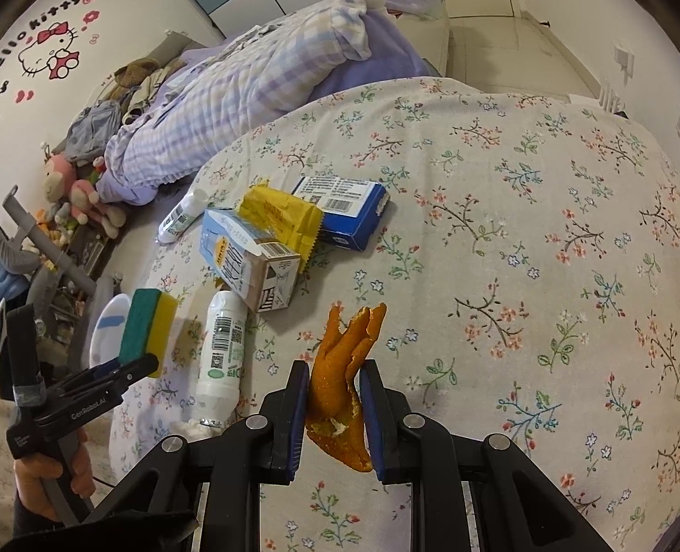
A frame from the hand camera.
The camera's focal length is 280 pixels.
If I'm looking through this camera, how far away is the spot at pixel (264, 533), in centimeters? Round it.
14 centimeters
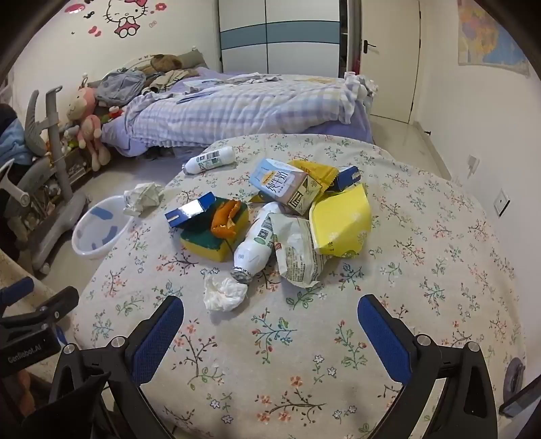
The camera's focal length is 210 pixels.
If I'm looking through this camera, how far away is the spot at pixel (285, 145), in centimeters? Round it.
47 centimeters
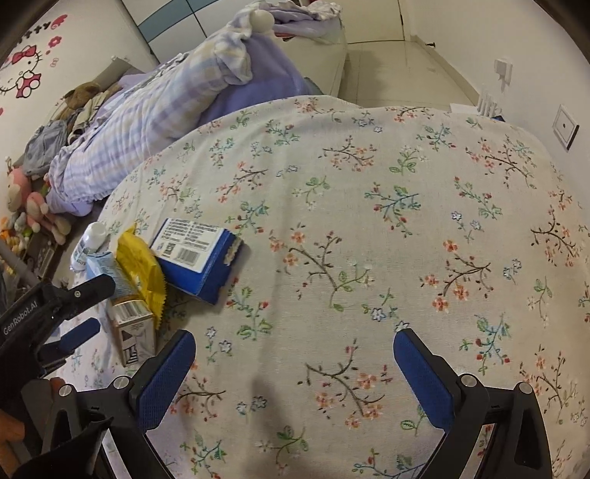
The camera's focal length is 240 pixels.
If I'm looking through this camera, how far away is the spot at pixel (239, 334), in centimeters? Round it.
15 centimeters
